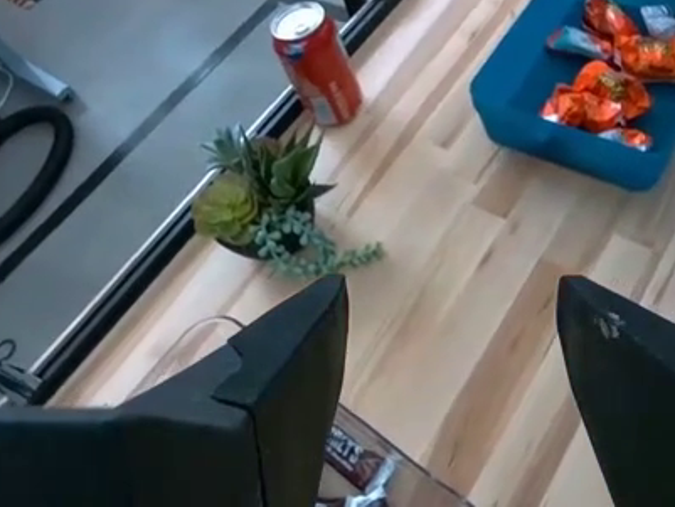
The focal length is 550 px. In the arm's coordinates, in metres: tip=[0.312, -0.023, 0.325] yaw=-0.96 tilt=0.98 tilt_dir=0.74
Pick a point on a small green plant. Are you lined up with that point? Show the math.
Small green plant: pixel (255, 206)
Where the gripper would land, going straight down: below the picture
Error right in the picture ≈ -0.197 m
Error up in the picture ≈ 0.229 m
Picture right, in the arm's axes = (cos(yaw), sin(yaw)) = (cos(-0.96), sin(-0.96)) = (0.574, -0.819)
Picture up, in the arm's axes = (-sin(yaw), cos(yaw)) = (0.819, 0.574)
Move = error right × picture right + error up × picture up = -0.197 × (0.574, -0.819) + 0.229 × (0.819, 0.574) = (0.074, 0.293) m
Goal = tip + move = (0.312, -0.023) + (0.074, 0.293) = (0.386, 0.270) m
Length of the move = √(0.074² + 0.293²) = 0.302 m
Lined up (within 0.02 m)? 0.302 ≥ 0.02, so no
